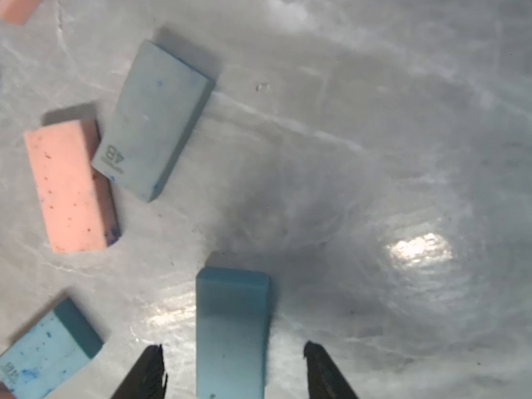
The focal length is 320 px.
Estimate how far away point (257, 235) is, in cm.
11.5
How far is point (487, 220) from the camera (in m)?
0.098
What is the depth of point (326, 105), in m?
0.103
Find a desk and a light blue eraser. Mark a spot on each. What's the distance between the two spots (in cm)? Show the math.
Desk: at (482, 98), depth ≈ 9.4 cm
Light blue eraser: at (232, 340), depth ≈ 11.3 cm
Difference in the image plane ≈ 10.4 cm
Depth difference = 11.3 - 9.4 = 1.9 cm
Total distance = √(difference in the image plane² + depth difference²) = √(10.4² + 1.9²) = 10.6 cm
